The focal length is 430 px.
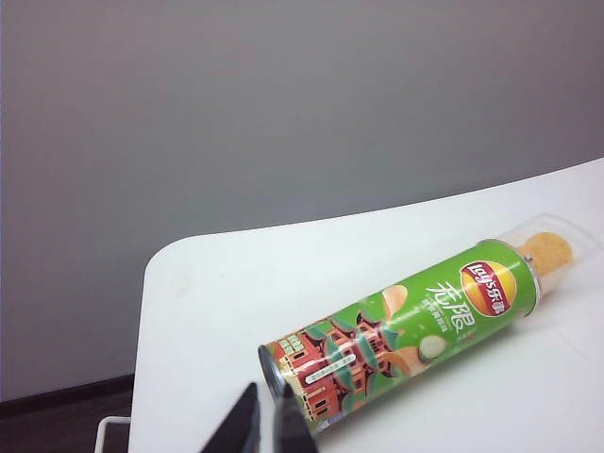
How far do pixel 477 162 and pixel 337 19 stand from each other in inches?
16.94

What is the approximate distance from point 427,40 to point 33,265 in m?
0.802

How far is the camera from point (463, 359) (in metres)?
0.323

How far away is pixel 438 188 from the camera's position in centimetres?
91.0

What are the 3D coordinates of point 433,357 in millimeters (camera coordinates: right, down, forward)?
(81, 85, 281)

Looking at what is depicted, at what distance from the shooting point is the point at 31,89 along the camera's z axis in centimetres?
60.6

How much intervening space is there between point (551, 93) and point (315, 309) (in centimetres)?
72.3

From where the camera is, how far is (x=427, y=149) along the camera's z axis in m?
0.841

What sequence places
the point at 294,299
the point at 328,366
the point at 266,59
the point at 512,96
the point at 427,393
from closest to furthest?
the point at 328,366 → the point at 427,393 → the point at 294,299 → the point at 266,59 → the point at 512,96

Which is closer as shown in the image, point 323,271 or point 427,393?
point 427,393

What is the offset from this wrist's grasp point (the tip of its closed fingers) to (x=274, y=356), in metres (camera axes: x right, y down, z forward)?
(-0.012, 0.039, 0.162)

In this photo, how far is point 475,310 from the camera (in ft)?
0.954

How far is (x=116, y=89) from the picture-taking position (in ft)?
2.078

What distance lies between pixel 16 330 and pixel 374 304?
88.8 centimetres

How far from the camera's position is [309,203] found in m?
0.854

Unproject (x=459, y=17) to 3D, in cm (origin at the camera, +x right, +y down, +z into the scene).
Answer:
(23.9, -33.7, 69.1)

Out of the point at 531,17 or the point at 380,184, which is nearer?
the point at 531,17

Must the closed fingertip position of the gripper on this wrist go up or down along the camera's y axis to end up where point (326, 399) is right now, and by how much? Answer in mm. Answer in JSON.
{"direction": "down", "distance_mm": 63}

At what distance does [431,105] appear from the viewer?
0.781 metres

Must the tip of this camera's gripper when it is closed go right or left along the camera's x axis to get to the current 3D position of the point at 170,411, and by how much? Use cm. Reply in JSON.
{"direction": "left", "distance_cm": 9.1}

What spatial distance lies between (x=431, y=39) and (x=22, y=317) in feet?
3.049

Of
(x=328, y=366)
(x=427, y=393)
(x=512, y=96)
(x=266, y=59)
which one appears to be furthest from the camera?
(x=512, y=96)

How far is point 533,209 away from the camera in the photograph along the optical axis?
0.466 m

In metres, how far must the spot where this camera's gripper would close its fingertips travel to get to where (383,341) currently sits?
0.185

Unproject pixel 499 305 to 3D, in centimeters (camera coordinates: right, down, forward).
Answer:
(13.2, 5.4, 29.9)

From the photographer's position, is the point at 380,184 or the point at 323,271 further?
the point at 380,184

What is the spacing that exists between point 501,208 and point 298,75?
0.383 m
